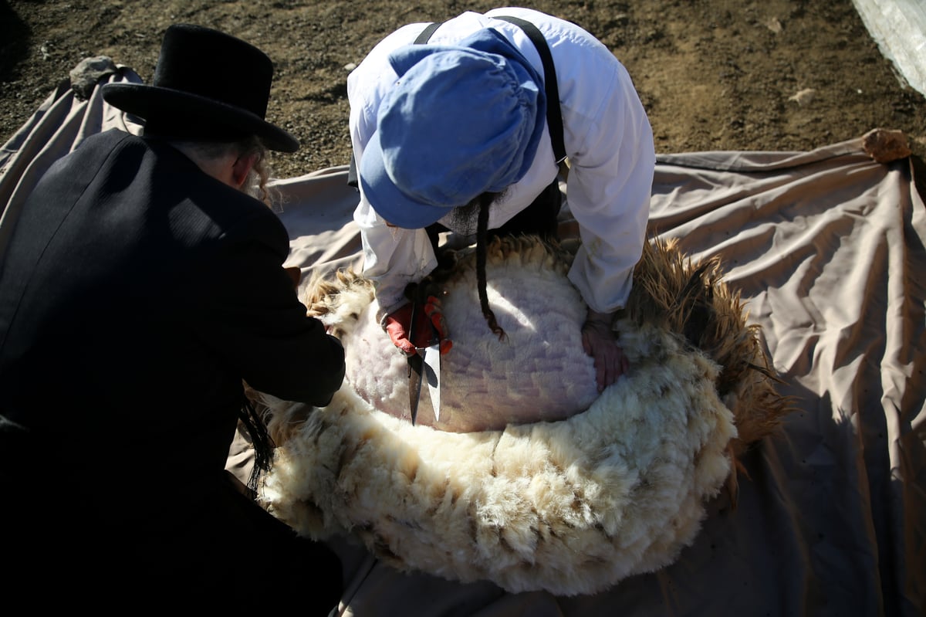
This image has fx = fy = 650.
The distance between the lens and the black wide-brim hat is 107.1 centimetres.
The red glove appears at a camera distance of 133.2 centimetres.
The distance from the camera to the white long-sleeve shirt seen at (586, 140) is 114.4 centimetres.
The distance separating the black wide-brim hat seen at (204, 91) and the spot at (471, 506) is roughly 85.1 centimetres.
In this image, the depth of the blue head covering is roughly 94.2 centimetres.
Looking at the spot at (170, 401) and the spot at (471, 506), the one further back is the spot at (471, 506).
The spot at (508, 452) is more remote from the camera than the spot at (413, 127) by 27.4 centimetres.
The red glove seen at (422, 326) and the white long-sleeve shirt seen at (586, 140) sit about 48.3 centimetres from each other.
